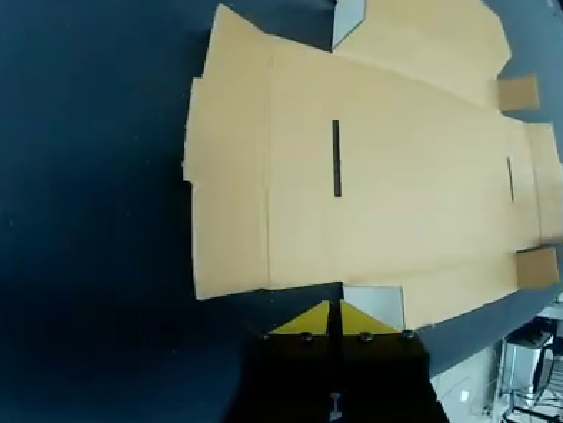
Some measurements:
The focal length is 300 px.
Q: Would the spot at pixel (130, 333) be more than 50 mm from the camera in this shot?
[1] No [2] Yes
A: 2
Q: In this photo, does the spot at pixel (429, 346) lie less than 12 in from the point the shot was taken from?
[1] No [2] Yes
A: 2
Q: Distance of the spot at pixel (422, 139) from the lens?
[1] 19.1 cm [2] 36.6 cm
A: 1
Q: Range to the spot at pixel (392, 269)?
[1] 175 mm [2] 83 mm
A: 1
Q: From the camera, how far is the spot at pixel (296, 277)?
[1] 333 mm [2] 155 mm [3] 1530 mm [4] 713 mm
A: 2
